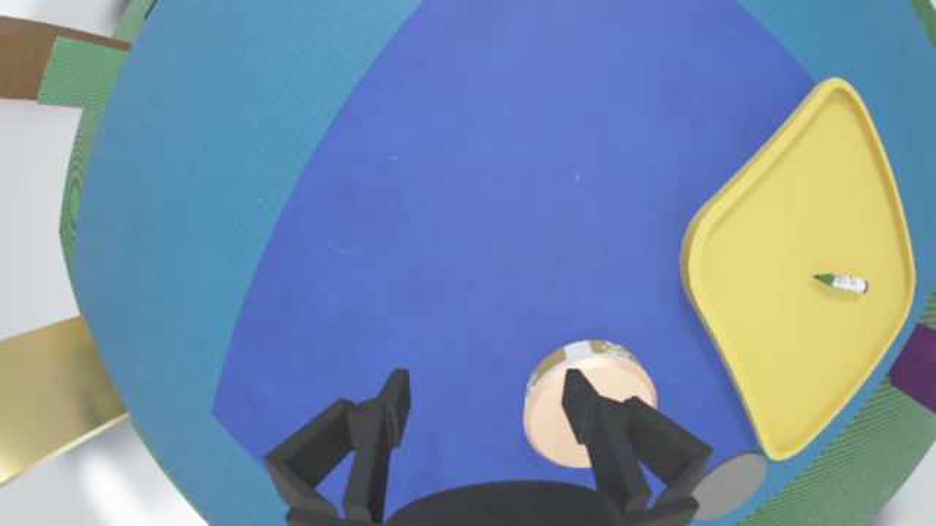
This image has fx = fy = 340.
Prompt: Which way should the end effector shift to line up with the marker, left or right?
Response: Right

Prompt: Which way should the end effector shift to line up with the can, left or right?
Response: Right

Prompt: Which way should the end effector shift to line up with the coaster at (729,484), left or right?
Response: Right

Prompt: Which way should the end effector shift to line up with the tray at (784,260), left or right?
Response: Right

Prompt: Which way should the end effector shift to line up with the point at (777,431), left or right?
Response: Right

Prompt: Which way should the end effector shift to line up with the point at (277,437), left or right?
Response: Left

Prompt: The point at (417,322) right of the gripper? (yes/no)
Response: No

